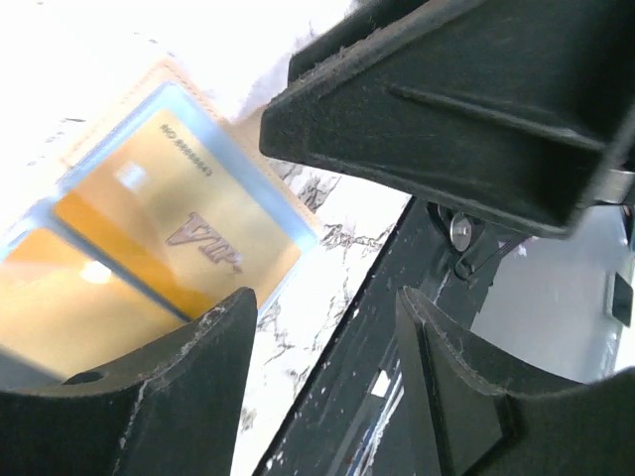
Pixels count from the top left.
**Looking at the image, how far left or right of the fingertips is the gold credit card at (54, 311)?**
Left: 94 mm.

